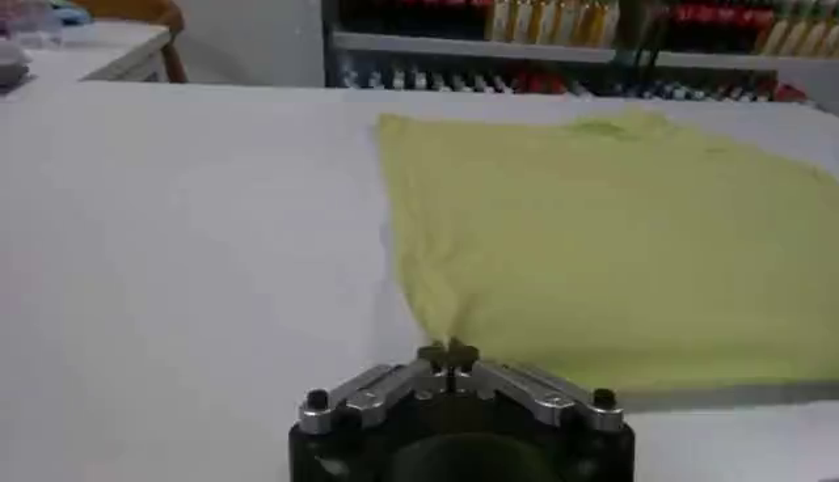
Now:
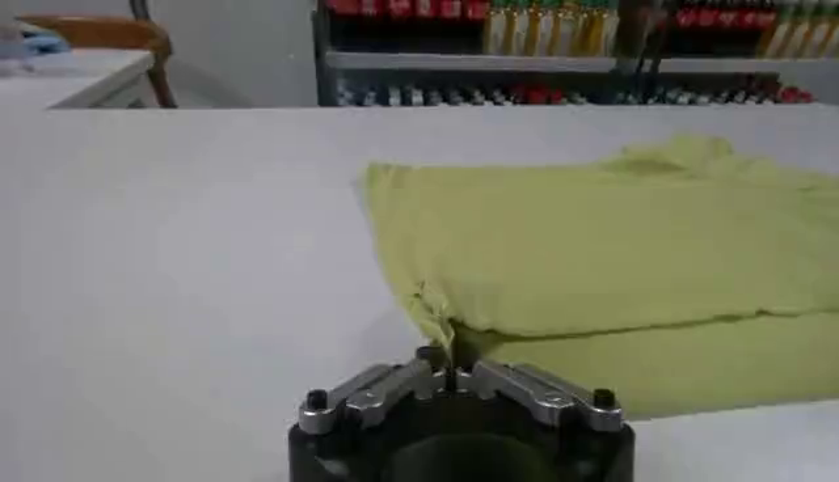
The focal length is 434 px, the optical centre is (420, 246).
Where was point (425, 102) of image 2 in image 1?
[428, 86]
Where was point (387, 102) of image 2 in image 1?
[391, 84]
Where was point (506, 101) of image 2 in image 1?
[507, 88]
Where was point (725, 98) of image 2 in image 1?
[721, 94]
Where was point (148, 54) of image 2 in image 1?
[165, 29]
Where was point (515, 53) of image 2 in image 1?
[517, 40]
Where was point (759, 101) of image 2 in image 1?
[754, 98]
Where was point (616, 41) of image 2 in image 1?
[616, 32]
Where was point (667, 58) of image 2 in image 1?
[665, 51]
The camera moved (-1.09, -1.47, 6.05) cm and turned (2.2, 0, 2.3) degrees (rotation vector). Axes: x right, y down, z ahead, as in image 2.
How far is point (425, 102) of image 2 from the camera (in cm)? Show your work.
Match in image 1: (428, 86)
Lens distortion: small
With the camera's turn undone = (428, 86) rotated by (-2.2, 0, -2.3) degrees = (422, 104)
Parallax in x = 422 − 425 = -3 px, too small to triangulate
Depth by eye ≈ 141.6 cm
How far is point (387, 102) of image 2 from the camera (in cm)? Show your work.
Match in image 1: (391, 84)
Lens distortion: small
With the camera's turn undone = (391, 84) rotated by (-2.2, 0, -2.3) degrees = (385, 104)
Parallax in x = 385 − 387 = -2 px, too small to triangulate
Depth by eye ≈ 134.1 cm
